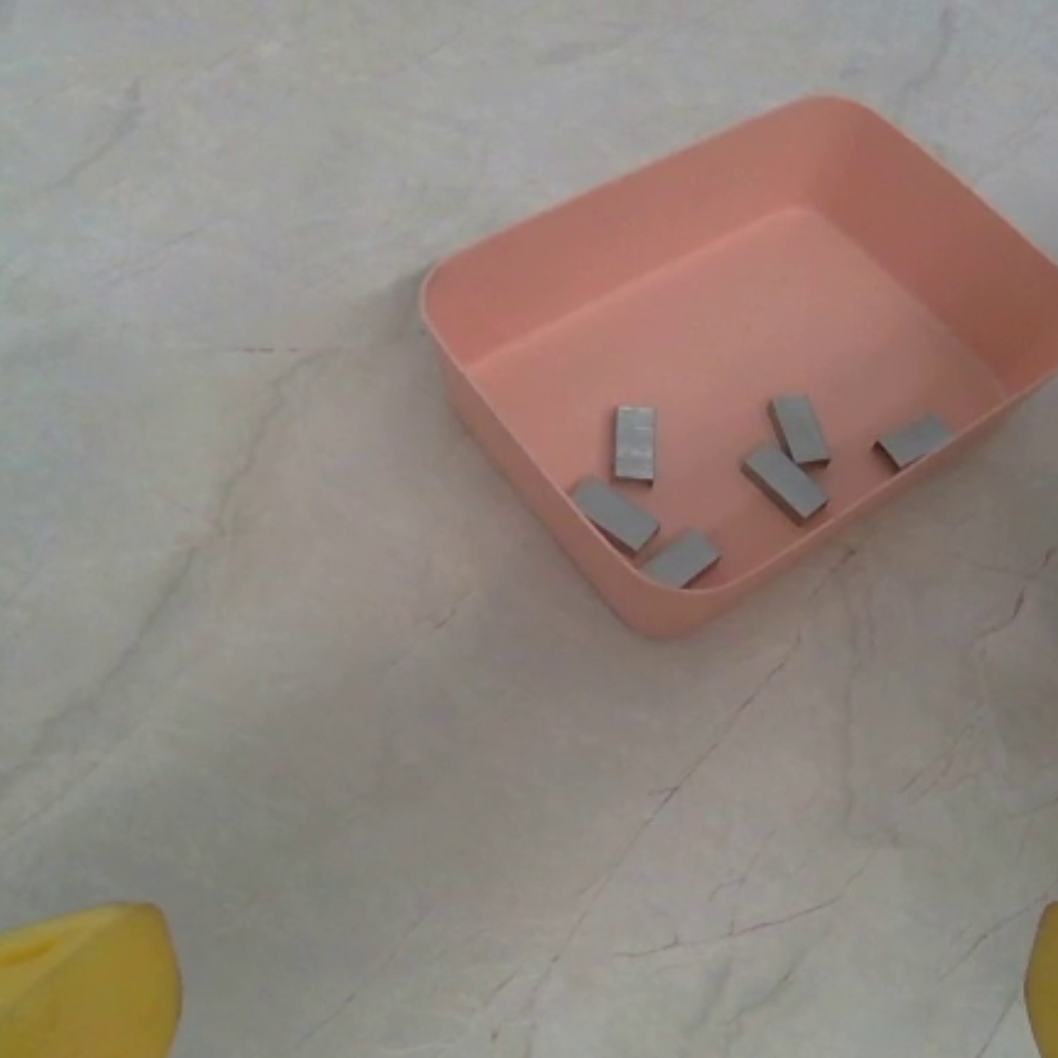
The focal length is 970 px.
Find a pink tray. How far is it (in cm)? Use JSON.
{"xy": [796, 256], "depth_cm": 35.2}
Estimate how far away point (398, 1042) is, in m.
0.227
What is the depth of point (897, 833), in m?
0.261
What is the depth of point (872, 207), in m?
0.346
